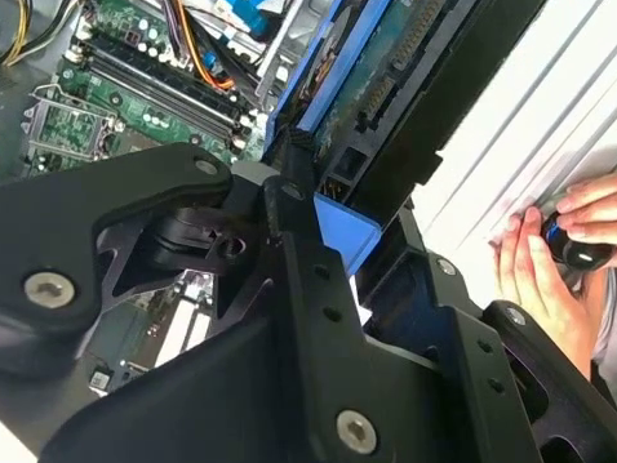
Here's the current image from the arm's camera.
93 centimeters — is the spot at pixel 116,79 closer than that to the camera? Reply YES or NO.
YES
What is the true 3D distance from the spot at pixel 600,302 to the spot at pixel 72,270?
Straight line: 55.8 centimeters.
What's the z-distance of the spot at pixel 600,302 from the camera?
Around 51.7 centimeters.
